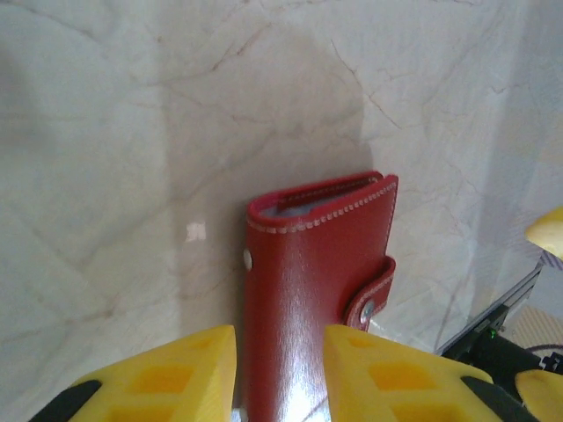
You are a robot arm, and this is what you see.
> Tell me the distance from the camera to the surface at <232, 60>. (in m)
0.090
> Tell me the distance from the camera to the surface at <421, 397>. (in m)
0.058
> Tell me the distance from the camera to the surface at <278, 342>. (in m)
0.115
